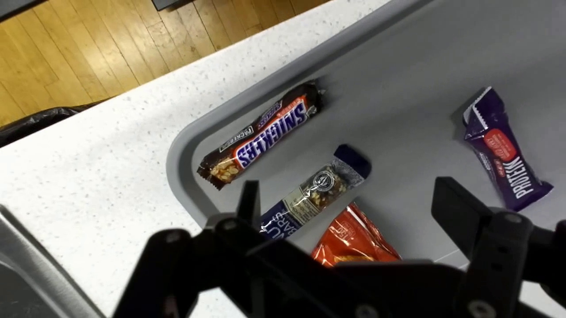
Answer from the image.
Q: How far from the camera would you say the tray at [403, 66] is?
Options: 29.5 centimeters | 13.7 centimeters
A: 29.5 centimeters
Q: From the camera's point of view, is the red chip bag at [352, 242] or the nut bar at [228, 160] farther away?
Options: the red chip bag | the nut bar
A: the red chip bag
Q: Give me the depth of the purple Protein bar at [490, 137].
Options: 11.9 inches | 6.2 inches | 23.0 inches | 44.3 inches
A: 11.9 inches
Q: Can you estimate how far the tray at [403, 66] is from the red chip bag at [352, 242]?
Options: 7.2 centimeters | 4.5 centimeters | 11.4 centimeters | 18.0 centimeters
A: 18.0 centimeters
